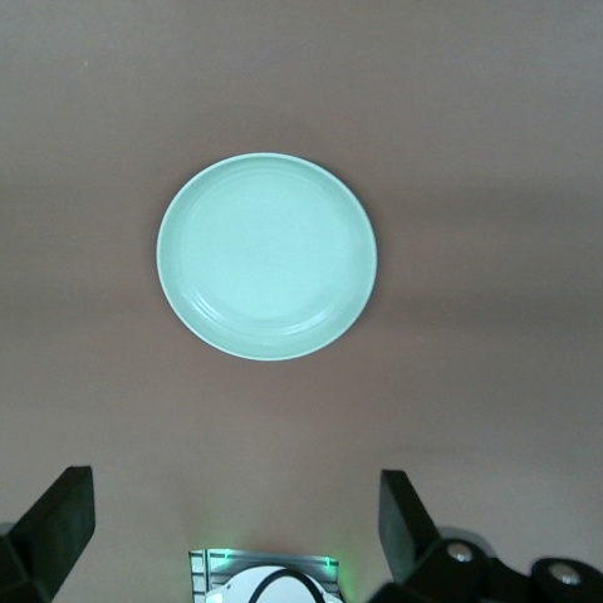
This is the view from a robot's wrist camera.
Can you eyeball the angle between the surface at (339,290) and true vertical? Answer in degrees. Approximately 68°.
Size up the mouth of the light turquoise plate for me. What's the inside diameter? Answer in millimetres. Approximately 188 millimeters.
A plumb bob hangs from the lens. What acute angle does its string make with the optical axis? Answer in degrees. Approximately 24°.
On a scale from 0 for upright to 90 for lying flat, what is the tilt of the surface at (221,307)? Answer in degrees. Approximately 82°.
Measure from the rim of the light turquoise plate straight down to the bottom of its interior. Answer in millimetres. Approximately 19 millimeters.
